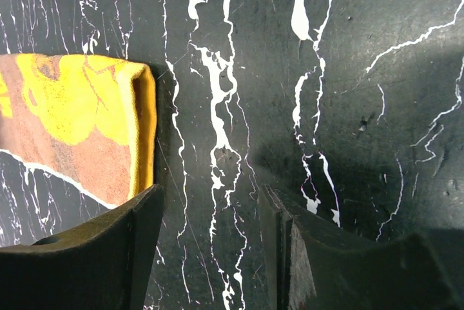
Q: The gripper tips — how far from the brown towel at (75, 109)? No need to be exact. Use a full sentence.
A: The brown towel at (75, 109) is located 7 inches from the end effector's fingertips.
